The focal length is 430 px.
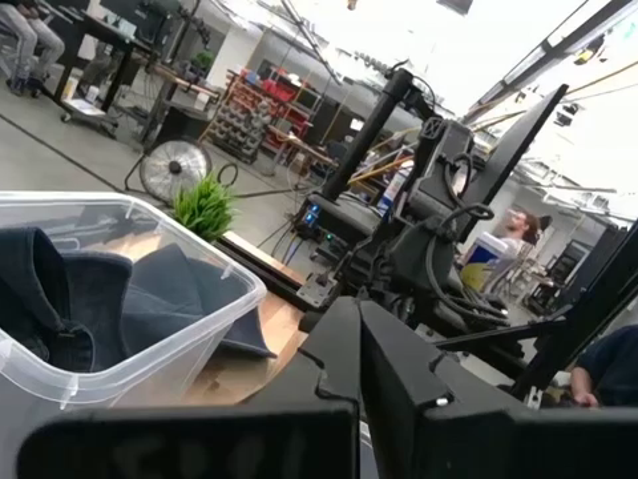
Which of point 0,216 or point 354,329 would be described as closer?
point 354,329

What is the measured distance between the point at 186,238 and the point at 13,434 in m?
0.244

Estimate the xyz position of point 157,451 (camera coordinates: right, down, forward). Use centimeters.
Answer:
(-1.4, 1.8, 3.6)

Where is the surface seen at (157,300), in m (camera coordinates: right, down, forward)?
(-0.157, 0.059, 0.417)

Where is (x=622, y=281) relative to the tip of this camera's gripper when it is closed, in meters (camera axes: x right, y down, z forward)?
(0.456, 0.044, 0.542)

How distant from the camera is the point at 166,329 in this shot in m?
0.381

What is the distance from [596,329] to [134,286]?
2.265ft

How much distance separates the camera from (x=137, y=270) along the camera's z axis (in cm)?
43.5

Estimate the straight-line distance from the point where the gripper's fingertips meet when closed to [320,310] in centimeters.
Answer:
62.6

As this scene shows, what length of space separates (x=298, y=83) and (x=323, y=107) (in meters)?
0.372

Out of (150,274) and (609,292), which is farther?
(609,292)

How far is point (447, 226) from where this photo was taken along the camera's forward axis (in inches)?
18.10

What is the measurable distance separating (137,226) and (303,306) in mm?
343

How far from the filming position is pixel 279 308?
666mm

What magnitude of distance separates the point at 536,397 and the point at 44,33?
4.890 metres

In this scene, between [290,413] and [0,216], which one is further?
[0,216]

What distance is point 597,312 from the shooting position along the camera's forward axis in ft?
2.219

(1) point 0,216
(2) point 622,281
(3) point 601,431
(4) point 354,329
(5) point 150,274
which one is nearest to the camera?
(3) point 601,431

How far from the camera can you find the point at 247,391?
459mm

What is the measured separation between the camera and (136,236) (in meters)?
0.455

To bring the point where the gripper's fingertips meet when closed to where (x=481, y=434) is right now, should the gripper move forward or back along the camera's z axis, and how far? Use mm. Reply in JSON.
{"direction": "back", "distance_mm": 66}

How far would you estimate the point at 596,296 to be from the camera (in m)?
0.672

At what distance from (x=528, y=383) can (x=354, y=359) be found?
0.812m

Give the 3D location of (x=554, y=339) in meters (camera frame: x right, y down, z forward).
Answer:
(0.399, 0.170, 0.719)

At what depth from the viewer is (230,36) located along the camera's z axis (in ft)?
15.138

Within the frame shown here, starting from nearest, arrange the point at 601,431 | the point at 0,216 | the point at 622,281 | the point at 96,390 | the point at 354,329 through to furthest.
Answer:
the point at 601,431 → the point at 354,329 → the point at 96,390 → the point at 0,216 → the point at 622,281

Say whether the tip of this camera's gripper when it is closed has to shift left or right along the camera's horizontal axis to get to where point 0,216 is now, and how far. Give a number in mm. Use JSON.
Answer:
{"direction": "left", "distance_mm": 247}
